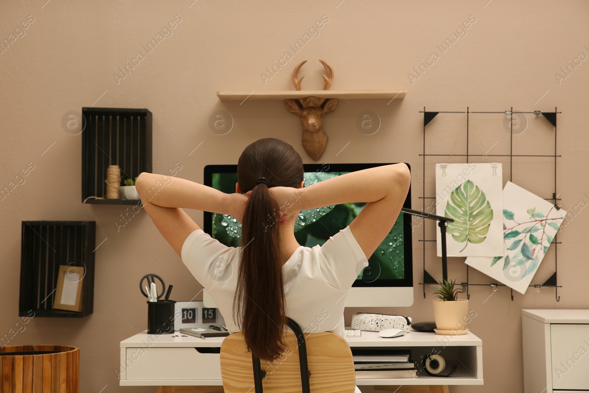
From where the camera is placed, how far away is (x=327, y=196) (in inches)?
37.0

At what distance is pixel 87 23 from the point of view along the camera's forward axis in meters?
2.42

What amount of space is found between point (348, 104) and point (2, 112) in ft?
5.75

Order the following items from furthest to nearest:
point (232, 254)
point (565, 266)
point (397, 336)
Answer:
point (565, 266)
point (397, 336)
point (232, 254)

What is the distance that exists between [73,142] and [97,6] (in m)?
0.71

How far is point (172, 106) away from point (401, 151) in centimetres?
117

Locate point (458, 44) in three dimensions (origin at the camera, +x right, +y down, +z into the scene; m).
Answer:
(0.82, -0.76, 2.36)

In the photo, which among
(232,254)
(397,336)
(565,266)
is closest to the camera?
(232,254)

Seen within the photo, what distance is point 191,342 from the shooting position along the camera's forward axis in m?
1.82

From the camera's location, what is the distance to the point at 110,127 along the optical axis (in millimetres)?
2385

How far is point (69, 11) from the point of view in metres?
2.42

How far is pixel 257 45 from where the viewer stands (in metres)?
2.38

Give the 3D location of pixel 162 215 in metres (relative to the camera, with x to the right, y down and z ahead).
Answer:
(-0.30, 0.04, 1.08)

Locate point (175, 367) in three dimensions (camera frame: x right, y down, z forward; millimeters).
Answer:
(-461, 661, 1822)

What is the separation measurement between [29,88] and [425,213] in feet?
6.71

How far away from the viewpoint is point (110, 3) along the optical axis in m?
2.42

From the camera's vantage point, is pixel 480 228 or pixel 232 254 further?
pixel 480 228

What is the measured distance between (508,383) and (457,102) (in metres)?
1.38

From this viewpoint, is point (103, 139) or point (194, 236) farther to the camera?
point (103, 139)

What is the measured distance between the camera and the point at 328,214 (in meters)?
2.04

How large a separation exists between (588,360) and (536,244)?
0.57 m

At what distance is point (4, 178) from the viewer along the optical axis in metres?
2.37

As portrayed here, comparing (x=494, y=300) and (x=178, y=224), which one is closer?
(x=178, y=224)
